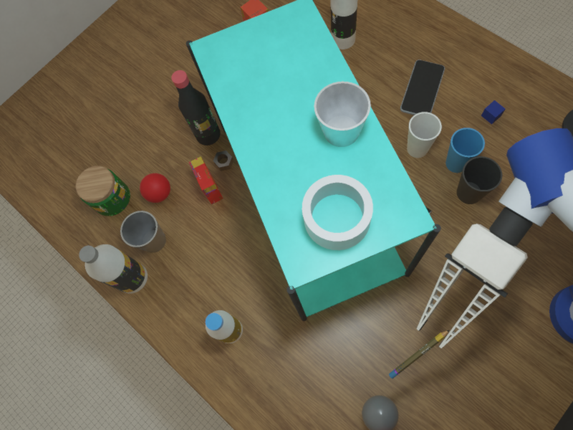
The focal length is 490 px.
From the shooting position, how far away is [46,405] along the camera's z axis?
1601 millimetres

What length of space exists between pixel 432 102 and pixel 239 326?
664mm

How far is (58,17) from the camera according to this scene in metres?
1.23

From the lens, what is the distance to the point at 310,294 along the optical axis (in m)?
1.02

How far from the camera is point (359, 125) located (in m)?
0.71

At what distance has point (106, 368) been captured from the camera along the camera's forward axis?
162.2 cm

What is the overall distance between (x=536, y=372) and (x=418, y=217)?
0.46 meters

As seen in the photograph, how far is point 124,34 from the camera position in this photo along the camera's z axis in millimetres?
1295

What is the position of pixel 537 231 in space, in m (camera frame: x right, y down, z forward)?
(0.521, 0.033, 1.026)

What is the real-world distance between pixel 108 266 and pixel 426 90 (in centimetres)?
79.4

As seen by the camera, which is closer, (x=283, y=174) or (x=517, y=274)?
(x=283, y=174)

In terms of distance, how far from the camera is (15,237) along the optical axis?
5.933 ft

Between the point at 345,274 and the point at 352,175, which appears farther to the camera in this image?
the point at 345,274

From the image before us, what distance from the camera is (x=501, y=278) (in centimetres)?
71.8

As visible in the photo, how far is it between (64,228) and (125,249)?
160 mm

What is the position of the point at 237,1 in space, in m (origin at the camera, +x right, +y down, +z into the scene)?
(-0.129, -0.559, 1.296)

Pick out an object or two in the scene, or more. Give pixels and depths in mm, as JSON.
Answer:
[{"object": "cube", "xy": [493, 112], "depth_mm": 1089}, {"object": "cup", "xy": [342, 112], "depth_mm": 787}, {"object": "box", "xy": [205, 180], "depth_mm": 1039}]

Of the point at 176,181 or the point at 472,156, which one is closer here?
the point at 472,156
